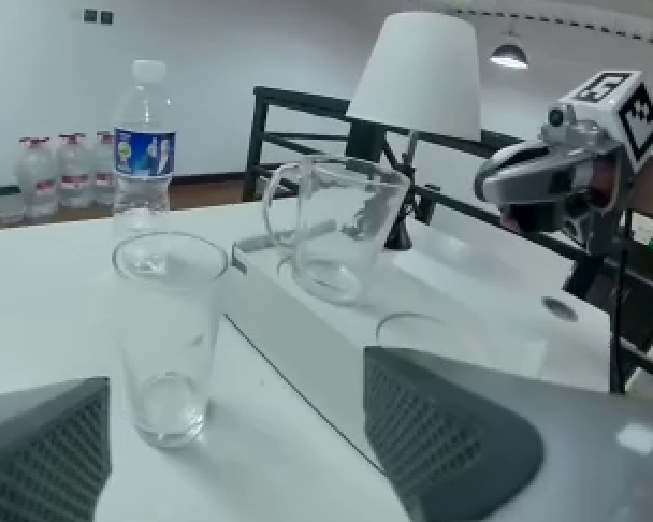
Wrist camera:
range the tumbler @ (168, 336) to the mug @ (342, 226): 0.132 m
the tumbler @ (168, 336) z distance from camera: 0.136 m
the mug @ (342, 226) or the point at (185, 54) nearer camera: The mug @ (342, 226)
